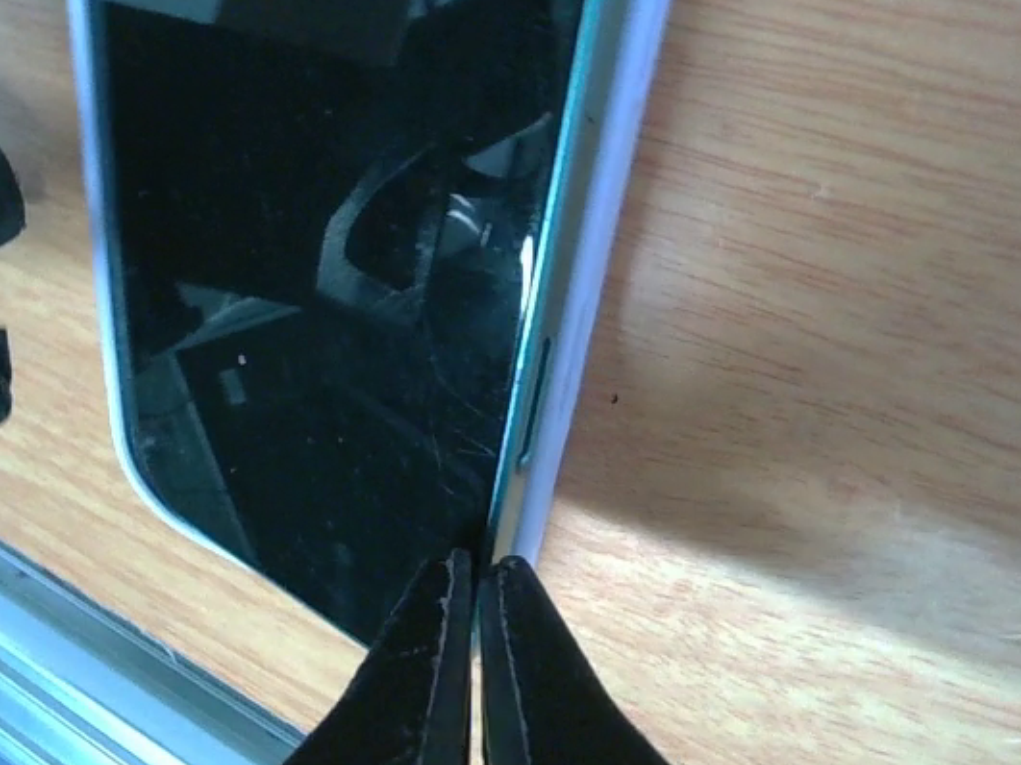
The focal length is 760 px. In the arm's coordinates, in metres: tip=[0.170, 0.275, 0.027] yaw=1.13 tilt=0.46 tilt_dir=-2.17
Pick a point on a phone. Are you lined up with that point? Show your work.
Phone: at (364, 83)
Going straight down, the gripper lands at: (483, 584)
Error right in the image ≈ -0.014 m
Error up in the image ≈ 0.061 m
Image right, in the arm's axes = (cos(yaw), sin(yaw)) = (cos(1.13), sin(1.13)) = (0.427, 0.904)
Image up, in the arm's axes = (-sin(yaw), cos(yaw)) = (-0.904, 0.427)
Move = error right × image right + error up × image up = -0.014 × (0.427, 0.904) + 0.061 × (-0.904, 0.427) = (-0.061, 0.013) m
Target = tip + move = (0.170, 0.275) + (-0.061, 0.013) = (0.109, 0.288) m
Length of the move = √((-0.061)² + 0.013²) = 0.062 m
Lined up (within 0.02 m)? 0.062 ≥ 0.02, so no
